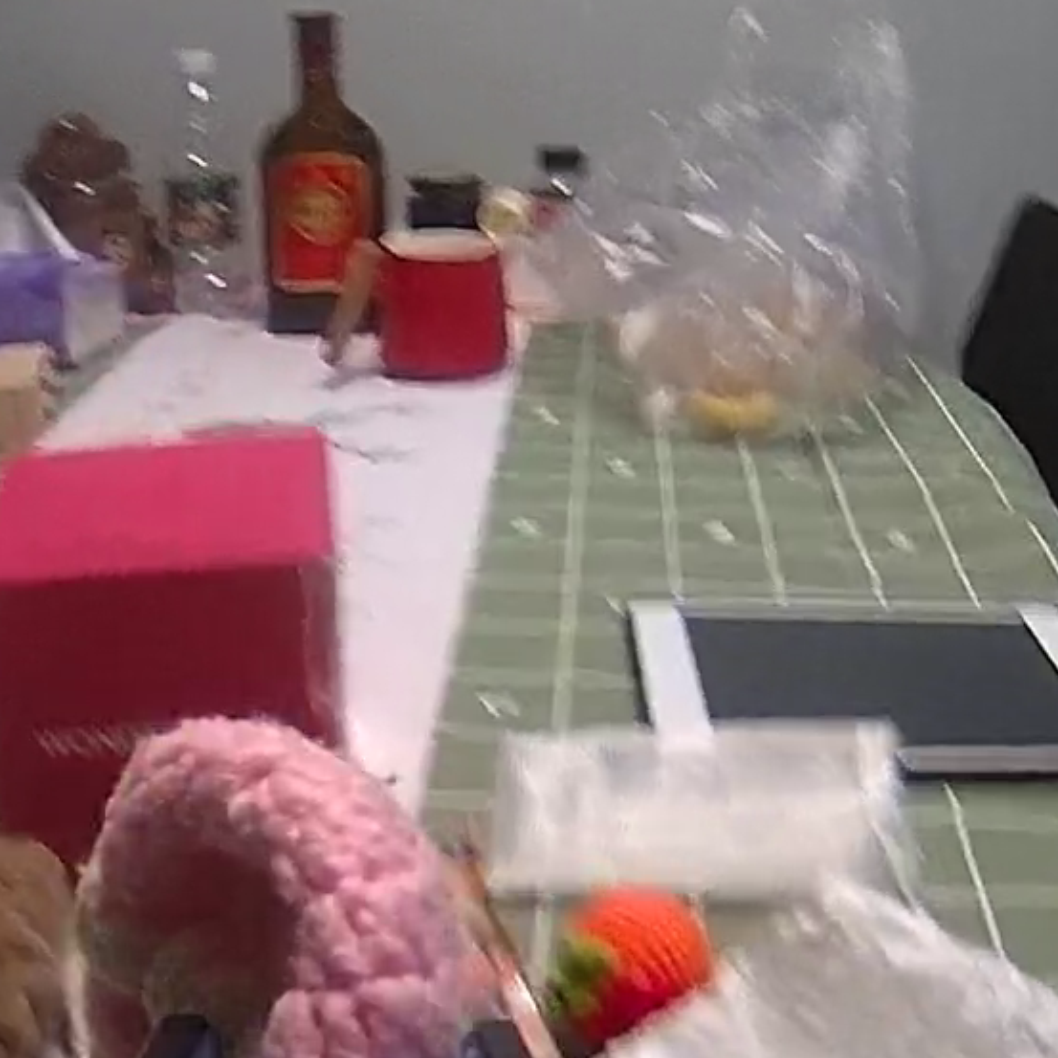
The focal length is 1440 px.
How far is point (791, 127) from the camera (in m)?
0.996
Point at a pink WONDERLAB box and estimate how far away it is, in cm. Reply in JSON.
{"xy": [157, 622], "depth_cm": 42.8}
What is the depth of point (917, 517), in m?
0.731
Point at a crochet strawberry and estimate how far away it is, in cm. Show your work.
Pixel: (636, 957)
Opposite edges: (544, 1008), (697, 910)
Apparent size = √((697 − 544)² + (1008 − 910)²) = 182 px
Physical size ≈ 5.1 cm
Depth = focal length × physical size ÷ apparent size = 1440 × 5.1 ÷ 182 = 40.4 cm
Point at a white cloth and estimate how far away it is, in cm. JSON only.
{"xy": [903, 1053], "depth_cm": 33.4}
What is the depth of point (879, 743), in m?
0.494
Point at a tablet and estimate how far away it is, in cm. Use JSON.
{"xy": [903, 680], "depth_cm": 56.1}
